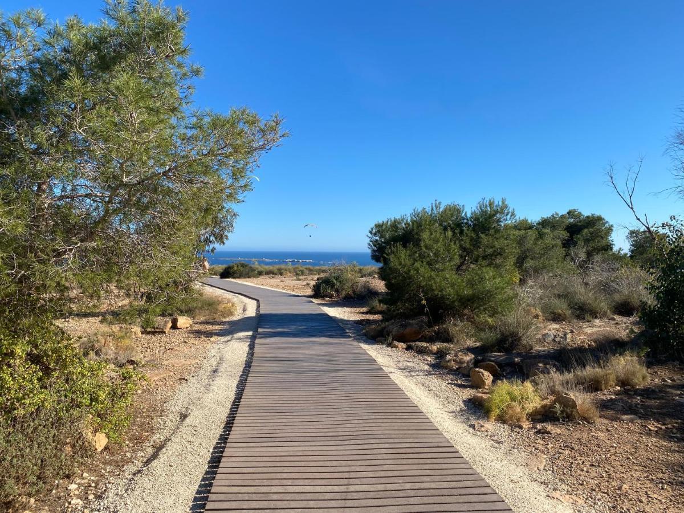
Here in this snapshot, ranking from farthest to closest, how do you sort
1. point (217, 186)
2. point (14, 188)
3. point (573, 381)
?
point (573, 381) → point (217, 186) → point (14, 188)

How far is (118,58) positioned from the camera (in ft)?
16.6

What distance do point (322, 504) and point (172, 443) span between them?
96.2 inches

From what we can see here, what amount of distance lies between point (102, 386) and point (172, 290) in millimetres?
3389

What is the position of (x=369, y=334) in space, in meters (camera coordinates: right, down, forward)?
(0.84, 2.44, 13.63)

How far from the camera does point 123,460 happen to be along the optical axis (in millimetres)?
4984

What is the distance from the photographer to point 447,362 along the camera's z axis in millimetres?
9609

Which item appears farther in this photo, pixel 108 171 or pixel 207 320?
pixel 207 320

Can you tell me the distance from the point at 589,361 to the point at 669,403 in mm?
1890

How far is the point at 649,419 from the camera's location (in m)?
5.92

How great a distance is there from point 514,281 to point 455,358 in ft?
28.6

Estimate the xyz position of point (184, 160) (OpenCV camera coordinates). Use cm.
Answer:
(-167, -102, 466)

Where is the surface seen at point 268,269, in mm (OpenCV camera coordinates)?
(-7986, 1388, 47406)

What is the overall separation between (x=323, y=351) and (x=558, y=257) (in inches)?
628

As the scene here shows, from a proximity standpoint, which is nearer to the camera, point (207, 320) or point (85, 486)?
point (85, 486)

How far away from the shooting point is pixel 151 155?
4395mm

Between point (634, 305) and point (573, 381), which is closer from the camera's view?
point (573, 381)

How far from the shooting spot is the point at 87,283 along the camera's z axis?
4.46 m

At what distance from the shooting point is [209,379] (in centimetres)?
836

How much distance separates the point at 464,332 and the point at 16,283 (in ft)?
34.1

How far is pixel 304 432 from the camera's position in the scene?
5395 mm

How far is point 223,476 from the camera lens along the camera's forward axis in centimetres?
429

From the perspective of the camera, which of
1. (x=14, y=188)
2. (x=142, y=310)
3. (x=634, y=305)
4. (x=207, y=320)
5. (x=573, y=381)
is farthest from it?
(x=207, y=320)
